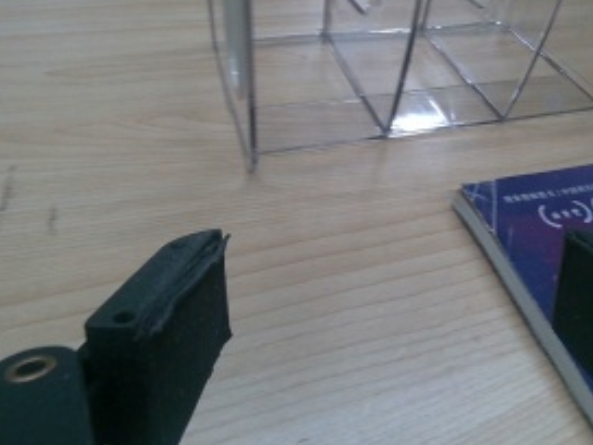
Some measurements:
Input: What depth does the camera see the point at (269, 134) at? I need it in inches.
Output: 10.4
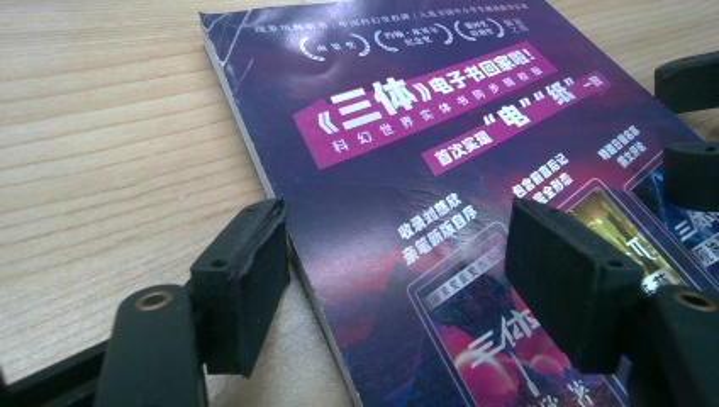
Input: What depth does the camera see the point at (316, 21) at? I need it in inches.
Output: 6.0
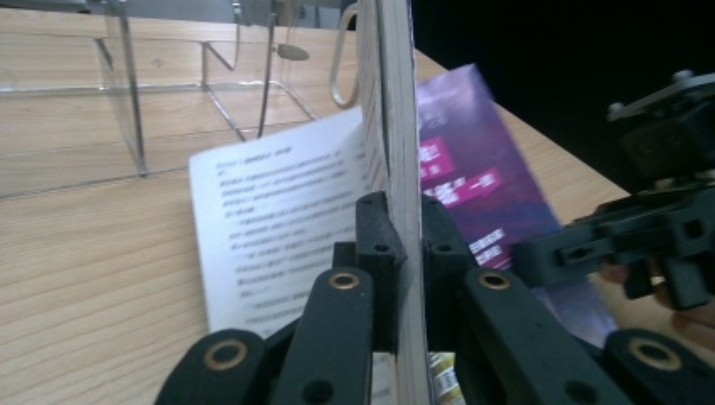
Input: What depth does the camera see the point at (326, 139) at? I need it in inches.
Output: 8.5
